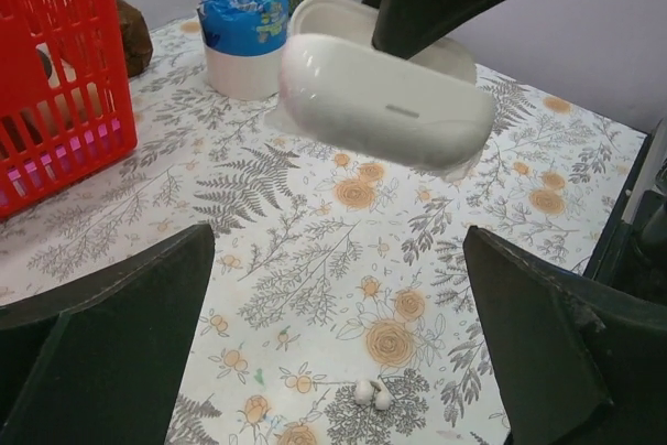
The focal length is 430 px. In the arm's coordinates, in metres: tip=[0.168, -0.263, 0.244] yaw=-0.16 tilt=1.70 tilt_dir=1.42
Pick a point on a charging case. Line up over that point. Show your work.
Charging case: at (358, 98)
Going straight down, the gripper lands at: (339, 236)
Gap right in the image ~ 0.000 m
Gap up in the image ~ 0.000 m
Image right, in the arm's axes = (cos(yaw), sin(yaw)) = (cos(-0.16), sin(-0.16)) = (0.987, -0.159)
Image up, in the arm's axes = (-sin(yaw), cos(yaw)) = (0.159, 0.987)
Move = gap right * image right + gap up * image up = 0.000 * (0.987, -0.159) + 0.000 * (0.159, 0.987) = (0.000, 0.000) m
Goal = tip + move = (0.168, -0.263) + (0.000, 0.000) = (0.168, -0.263) m
Length of the move = sqrt(0.000**2 + 0.000**2) = 0.000 m
Lined up already (within 0.02 m)? 0.000 < 0.02, so yes
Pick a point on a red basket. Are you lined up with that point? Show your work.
Red basket: at (67, 126)
Going straight down, the gripper lands at: (339, 236)
Gap right in the image ~ -0.256 m
Gap up in the image ~ 0.245 m
Image right, in the arm's axes = (cos(yaw), sin(yaw)) = (cos(-0.16), sin(-0.16)) = (0.987, -0.159)
Image up, in the arm's axes = (-sin(yaw), cos(yaw)) = (0.159, 0.987)
Move = gap right * image right + gap up * image up = -0.256 * (0.987, -0.159) + 0.245 * (0.159, 0.987) = (-0.214, 0.283) m
Goal = tip + move = (0.168, -0.263) + (-0.214, 0.283) = (-0.046, 0.020) m
Length of the move = sqrt((-0.214)**2 + 0.283**2) = 0.355 m
Lined up (within 0.02 m)? 0.355 >= 0.02, so no
